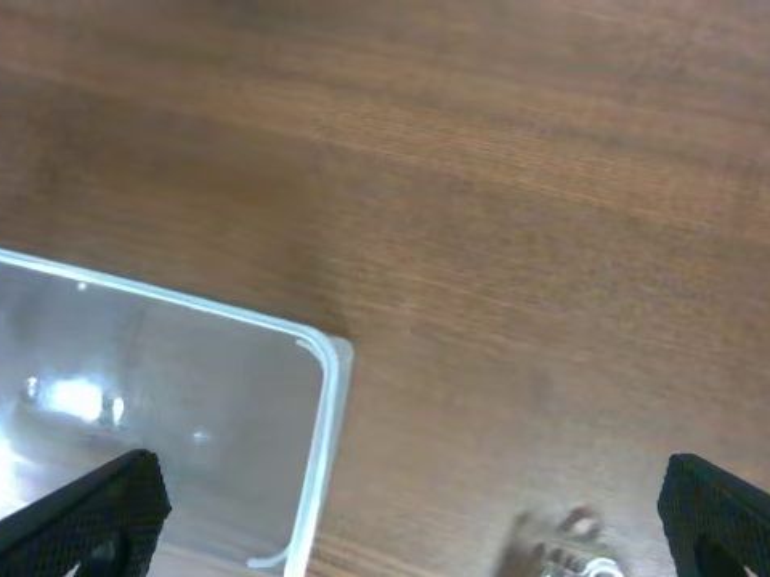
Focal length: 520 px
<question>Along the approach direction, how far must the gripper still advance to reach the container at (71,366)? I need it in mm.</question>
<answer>216</answer>
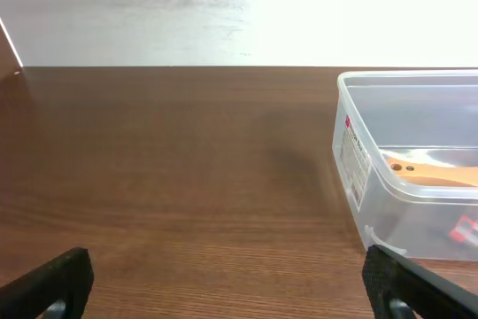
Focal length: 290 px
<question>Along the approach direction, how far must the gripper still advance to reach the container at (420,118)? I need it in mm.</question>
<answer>258</answer>
